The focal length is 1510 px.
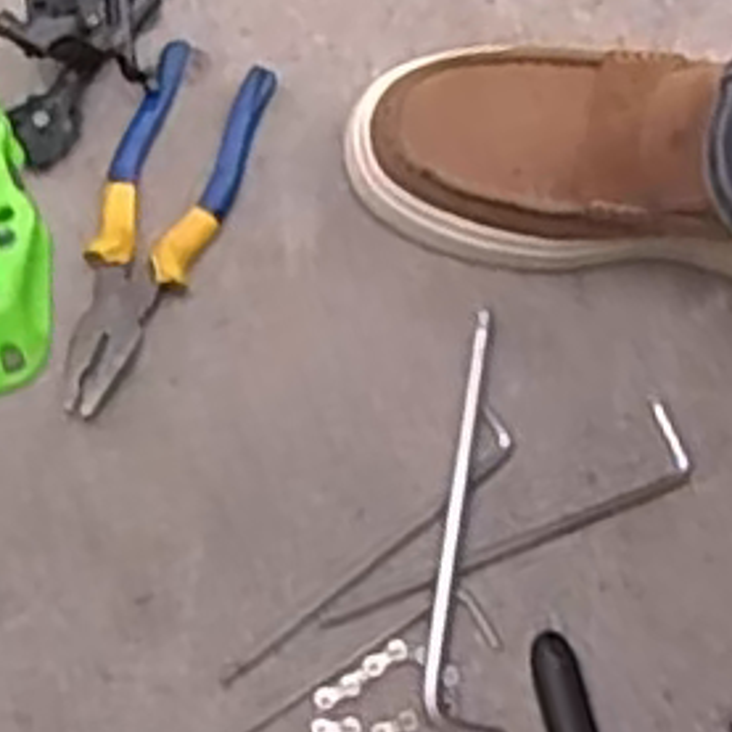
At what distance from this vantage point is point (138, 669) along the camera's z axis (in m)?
0.68

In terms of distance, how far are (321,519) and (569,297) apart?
0.16 metres

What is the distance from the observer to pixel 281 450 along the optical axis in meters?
0.71

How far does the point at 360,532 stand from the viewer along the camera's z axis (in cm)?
70.0

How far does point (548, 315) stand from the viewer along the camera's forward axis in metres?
0.74

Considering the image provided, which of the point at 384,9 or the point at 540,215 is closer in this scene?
the point at 540,215

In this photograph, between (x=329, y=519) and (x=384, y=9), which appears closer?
(x=329, y=519)

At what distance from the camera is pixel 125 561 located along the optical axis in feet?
2.28

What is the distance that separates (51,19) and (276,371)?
0.20m

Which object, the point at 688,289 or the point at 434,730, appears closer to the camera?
the point at 434,730

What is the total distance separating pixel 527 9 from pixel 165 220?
22.2 cm

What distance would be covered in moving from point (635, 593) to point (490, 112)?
22.5cm

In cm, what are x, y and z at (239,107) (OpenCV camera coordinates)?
(-6.3, -12.9, 74.6)

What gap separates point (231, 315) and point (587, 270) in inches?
6.87

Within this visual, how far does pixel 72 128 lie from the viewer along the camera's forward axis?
73.6cm

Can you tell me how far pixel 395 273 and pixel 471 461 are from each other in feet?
0.32

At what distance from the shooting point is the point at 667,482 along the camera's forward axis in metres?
0.71

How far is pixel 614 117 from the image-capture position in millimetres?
678

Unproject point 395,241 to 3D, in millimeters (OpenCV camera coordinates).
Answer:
(14, -61, 741)

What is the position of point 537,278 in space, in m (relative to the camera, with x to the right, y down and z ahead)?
(0.082, -0.043, 0.742)

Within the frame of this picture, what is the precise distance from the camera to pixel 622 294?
0.75 m
